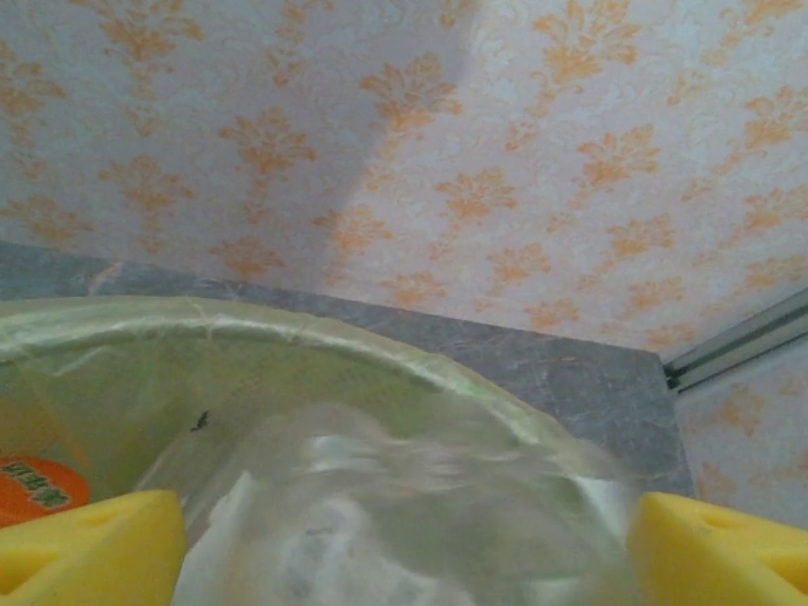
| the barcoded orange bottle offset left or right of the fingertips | 4.1 inches to the left |
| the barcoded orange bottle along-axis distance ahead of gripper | 1.5 inches |
